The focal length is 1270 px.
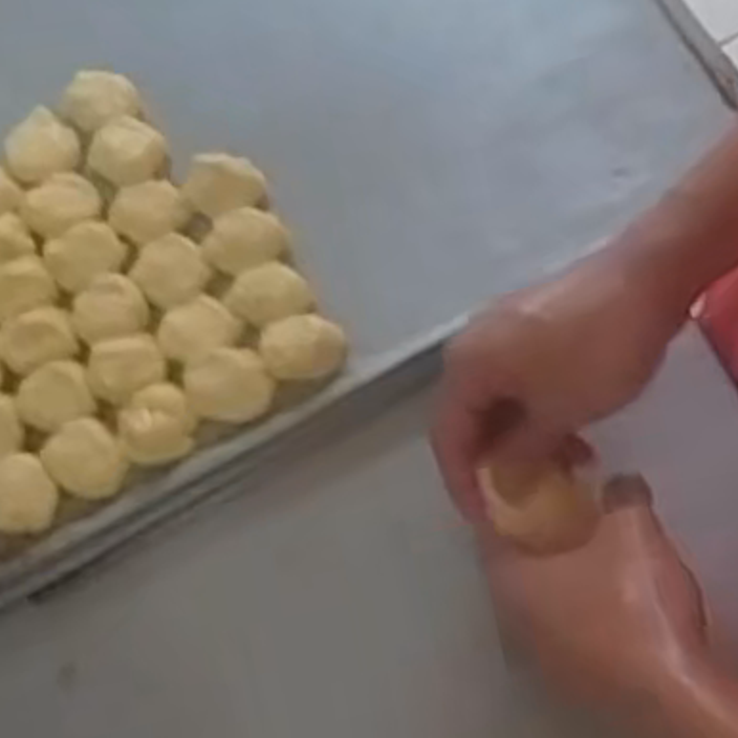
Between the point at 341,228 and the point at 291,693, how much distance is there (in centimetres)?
22.7

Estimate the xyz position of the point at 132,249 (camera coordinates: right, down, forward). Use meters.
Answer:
(-0.122, -0.062, 0.659)

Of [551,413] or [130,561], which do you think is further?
[130,561]

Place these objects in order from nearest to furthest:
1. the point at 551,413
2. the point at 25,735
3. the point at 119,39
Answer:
the point at 551,413
the point at 25,735
the point at 119,39

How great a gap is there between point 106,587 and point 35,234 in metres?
0.183

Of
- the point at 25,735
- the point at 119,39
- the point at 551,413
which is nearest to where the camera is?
the point at 551,413

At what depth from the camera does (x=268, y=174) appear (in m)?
0.658

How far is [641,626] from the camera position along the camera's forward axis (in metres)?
0.484

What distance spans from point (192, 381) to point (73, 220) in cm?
11.2

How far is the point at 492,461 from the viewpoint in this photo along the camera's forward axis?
1.777ft

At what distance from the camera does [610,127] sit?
65.4cm

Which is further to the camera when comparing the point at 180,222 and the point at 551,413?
the point at 180,222

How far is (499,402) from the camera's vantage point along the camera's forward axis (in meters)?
0.537

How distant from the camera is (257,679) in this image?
2.087 ft

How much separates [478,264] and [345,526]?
0.485 feet

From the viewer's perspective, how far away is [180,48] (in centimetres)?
70.1

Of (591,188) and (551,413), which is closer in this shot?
(551,413)

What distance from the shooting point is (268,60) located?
0.694m

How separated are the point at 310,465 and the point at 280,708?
0.378 ft

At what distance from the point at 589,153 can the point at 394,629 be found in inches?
10.20

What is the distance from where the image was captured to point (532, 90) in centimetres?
66.7

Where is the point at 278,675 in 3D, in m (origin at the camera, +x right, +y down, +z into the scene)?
(-0.043, 0.145, 0.636)

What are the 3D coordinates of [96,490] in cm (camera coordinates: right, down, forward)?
(-13.2, 5.7, 63.4)
